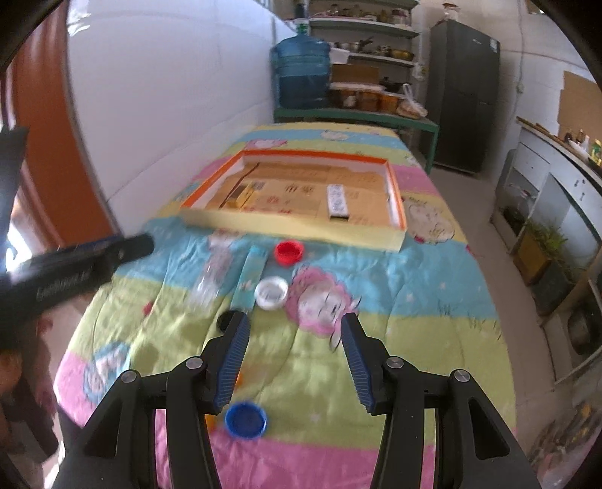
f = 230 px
**Question:** Looking at this photo, is the surface at column 351, row 337 farther from the camera than the surface at column 205, row 138?
**Answer:** No

**Question:** From where this photo was taken, how far away is the surface at column 222, row 310 (millimeters)? A rough figure will do. Digits only.
**Answer:** 215

**Question:** How far into the scene is the surface at column 153, row 263, counting from the camera (millimeters)? A rough figure will do. Digits only.
**Answer:** 263

**Question:** Measure how much further back the surface at column 335, row 85 is relative to the surface at column 131, row 180. I need it in millimeters. A rough figure will do. Digits only.
**Answer:** 604

**Question:** How far off is the surface at column 175, row 164 from whoever took this picture (millimeters)? A rough figure will do. Digits only.
**Answer:** 391

